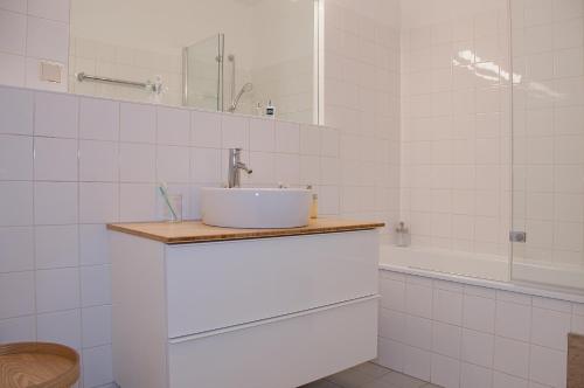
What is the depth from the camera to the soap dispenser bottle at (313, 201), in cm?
210.4
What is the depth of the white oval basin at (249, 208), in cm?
151.5
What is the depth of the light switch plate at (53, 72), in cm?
156.4
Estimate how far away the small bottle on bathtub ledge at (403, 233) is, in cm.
293.6
